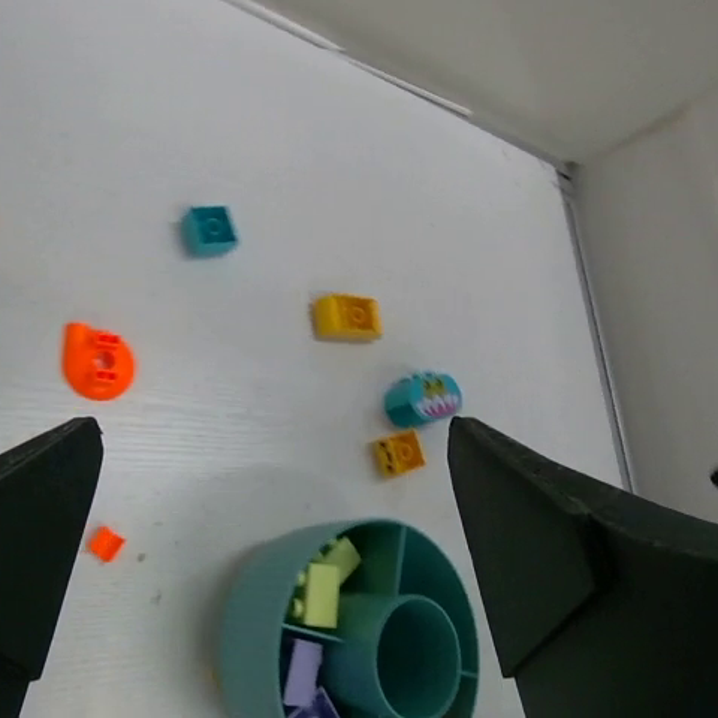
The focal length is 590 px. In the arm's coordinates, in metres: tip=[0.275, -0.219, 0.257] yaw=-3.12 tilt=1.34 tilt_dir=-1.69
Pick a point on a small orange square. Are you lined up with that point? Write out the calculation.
Small orange square: pixel (106, 542)
Going straight down, the gripper lands at: (67, 539)
Error right in the picture ≈ 0.022 m
Error up in the picture ≈ 0.000 m
Picture right, in the arm's axes = (cos(yaw), sin(yaw)) = (cos(-3.12), sin(-3.12)) = (-1.000, -0.022)
Picture up, in the arm's axes = (-sin(yaw), cos(yaw)) = (0.022, -1.000)
Move = error right · picture right + error up · picture up = 0.022 · (-1.000, -0.022) + 0.000 · (0.022, -1.000) = (-0.022, 0.000) m
Goal = tip + move = (0.275, -0.219) + (-0.022, 0.000) = (0.253, -0.219) m
Distance to move = √((-0.022)² + 0.000²) = 0.022 m
Lined up (within 0.02 m)? 0.022 ≥ 0.02, so no
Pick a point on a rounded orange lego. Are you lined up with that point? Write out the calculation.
Rounded orange lego: pixel (97, 358)
Going straight down, the gripper lands at: (67, 539)
Error right in the picture ≈ 0.001 m
Error up in the picture ≈ 0.112 m
Picture right, in the arm's axes = (cos(yaw), sin(yaw)) = (cos(-3.12), sin(-3.12)) = (-1.000, -0.022)
Picture up, in the arm's axes = (-sin(yaw), cos(yaw)) = (0.022, -1.000)
Move = error right · picture right + error up · picture up = 0.001 · (-1.000, -0.022) + 0.112 · (0.022, -1.000) = (0.001, -0.112) m
Goal = tip + move = (0.275, -0.219) + (0.001, -0.112) = (0.276, -0.331) m
Distance to move = √(0.001² + (-0.112)²) = 0.112 m
Lined up (within 0.02 m)? 0.112 ≥ 0.02, so no
